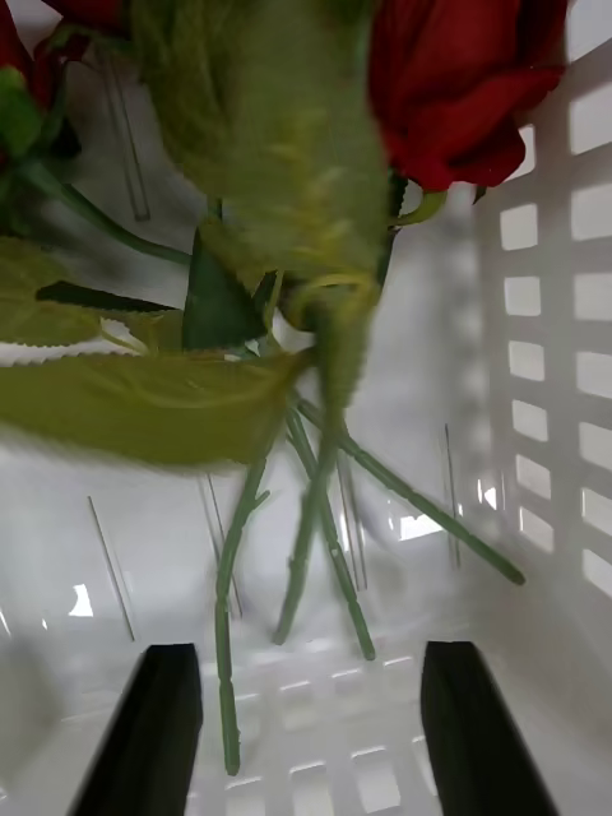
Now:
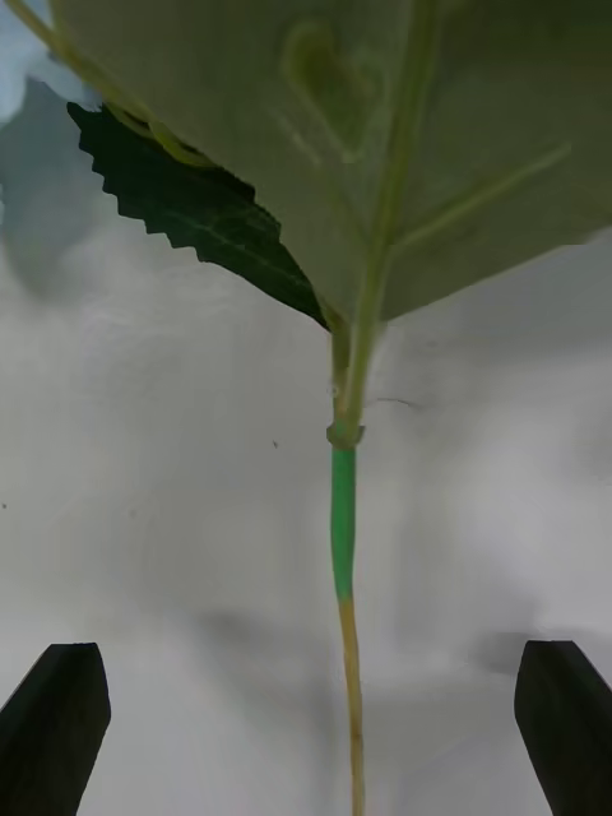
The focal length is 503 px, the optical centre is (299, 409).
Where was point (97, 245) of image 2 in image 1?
out of view
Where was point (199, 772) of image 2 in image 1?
out of view
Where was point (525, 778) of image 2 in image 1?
out of view
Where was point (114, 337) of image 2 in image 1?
out of view
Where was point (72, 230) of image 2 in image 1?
out of view
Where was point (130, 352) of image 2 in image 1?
out of view
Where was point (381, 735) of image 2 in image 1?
out of view
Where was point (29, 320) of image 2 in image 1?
out of view
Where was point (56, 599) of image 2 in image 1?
out of view
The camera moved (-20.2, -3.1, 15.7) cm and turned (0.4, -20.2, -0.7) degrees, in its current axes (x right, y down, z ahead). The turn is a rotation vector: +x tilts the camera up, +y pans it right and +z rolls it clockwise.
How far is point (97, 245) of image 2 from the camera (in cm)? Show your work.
In image 1: out of view, so can't triangulate
Estimated depth ≈ 10.7 cm
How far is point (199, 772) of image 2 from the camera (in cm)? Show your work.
In image 1: out of view, so can't triangulate
Estimated depth ≈ 13.6 cm
